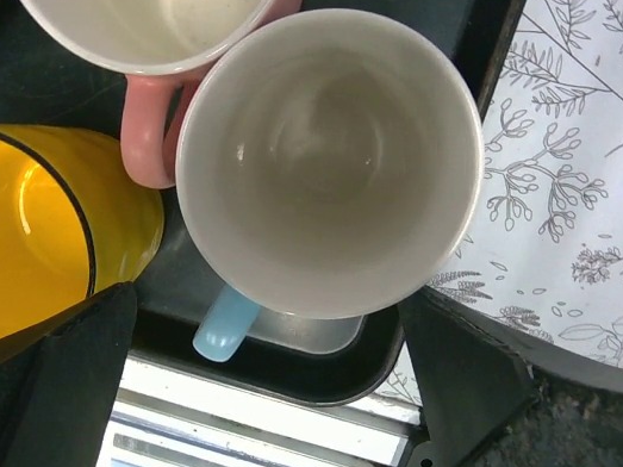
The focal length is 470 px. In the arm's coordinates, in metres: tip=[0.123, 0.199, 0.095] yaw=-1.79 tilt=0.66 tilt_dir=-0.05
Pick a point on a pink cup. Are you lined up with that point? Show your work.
Pink cup: at (153, 13)
Where the gripper would land if lowered vertically: (267, 294)
Gap right in the picture: about -0.059 m
Gap up in the picture: about 0.101 m
Picture right, in the arm's axes = (cos(yaw), sin(yaw)) = (cos(-1.79), sin(-1.79)) = (-0.217, -0.976)
Picture up, in the arm's axes = (-sin(yaw), cos(yaw)) = (0.976, -0.217)
Move = gap right * picture right + gap up * picture up = -0.059 * (-0.217, -0.976) + 0.101 * (0.976, -0.217) = (0.111, 0.036) m
Goal = tip + move = (0.123, 0.199) + (0.111, 0.036) = (0.234, 0.235) m
Distance to move = sqrt(0.111^2 + 0.036^2) = 0.117 m
Lined up (within 0.02 m)? 0.117 >= 0.02, so no
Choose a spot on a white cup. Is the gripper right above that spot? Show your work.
White cup: at (330, 162)
Where the gripper would land if lowered vertically: (267, 294)
Gap right in the picture: about 0.019 m
Gap up in the picture: about 0.039 m
Picture right, in the arm's axes = (cos(yaw), sin(yaw)) = (cos(-1.79), sin(-1.79)) = (-0.217, -0.976)
Picture up, in the arm's axes = (-sin(yaw), cos(yaw)) = (0.976, -0.217)
Move = gap right * picture right + gap up * picture up = 0.019 * (-0.217, -0.976) + 0.039 * (0.976, -0.217) = (0.034, -0.027) m
Goal = tip + move = (0.123, 0.199) + (0.034, -0.027) = (0.157, 0.172) m
Distance to move = sqrt(0.034^2 + (-0.027)^2) = 0.043 m
Lined up (within 0.02 m)? 0.043 >= 0.02, so no
